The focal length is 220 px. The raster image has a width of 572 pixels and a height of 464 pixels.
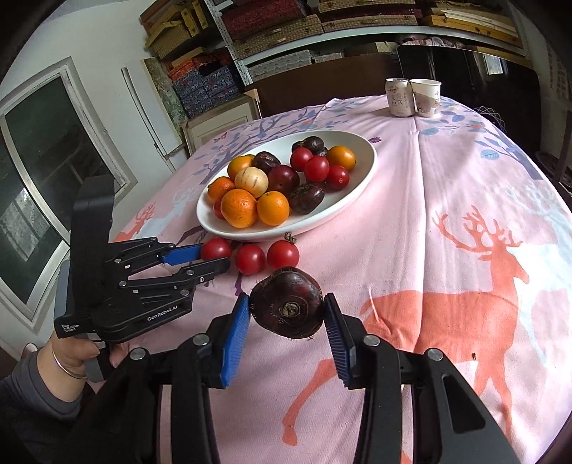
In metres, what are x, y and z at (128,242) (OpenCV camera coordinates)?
(-0.172, -0.001, 0.192)

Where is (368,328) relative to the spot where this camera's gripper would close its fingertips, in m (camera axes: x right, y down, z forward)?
(0.057, 0.025, 0.013)

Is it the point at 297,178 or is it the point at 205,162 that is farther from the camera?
the point at 205,162

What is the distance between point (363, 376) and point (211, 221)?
0.256 meters

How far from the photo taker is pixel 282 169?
26.2cm

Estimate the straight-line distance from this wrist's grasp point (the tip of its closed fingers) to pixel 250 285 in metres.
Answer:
0.091

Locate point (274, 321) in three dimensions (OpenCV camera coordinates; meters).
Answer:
(-0.008, 0.043, 0.116)

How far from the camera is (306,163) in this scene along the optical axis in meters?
0.239

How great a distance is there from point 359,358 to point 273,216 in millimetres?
180

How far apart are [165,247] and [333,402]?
208 millimetres

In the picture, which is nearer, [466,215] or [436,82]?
[466,215]

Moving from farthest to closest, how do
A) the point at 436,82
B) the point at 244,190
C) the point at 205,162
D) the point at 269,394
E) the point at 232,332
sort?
1. the point at 205,162
2. the point at 436,82
3. the point at 244,190
4. the point at 269,394
5. the point at 232,332

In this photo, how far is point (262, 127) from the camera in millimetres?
612

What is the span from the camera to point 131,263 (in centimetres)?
17.5

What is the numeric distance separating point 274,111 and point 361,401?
1.422 m

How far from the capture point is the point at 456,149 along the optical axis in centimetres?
24.3

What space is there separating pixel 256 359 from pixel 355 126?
17.95 inches

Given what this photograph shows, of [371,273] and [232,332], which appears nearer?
[232,332]

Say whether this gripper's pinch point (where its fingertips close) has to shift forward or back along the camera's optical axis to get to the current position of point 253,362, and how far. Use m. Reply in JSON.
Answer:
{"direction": "forward", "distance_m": 0.024}

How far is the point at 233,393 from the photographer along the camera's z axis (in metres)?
0.135

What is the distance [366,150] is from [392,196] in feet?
0.266

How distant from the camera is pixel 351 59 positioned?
0.834 m

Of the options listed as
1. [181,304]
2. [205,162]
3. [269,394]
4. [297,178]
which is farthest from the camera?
[205,162]

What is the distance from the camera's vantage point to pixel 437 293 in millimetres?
138

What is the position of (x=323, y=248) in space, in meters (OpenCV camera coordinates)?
(0.035, 0.005, 0.213)

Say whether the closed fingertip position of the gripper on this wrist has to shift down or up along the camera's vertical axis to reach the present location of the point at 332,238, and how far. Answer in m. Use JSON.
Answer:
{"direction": "up", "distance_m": 0.041}

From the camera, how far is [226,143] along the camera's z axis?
626mm
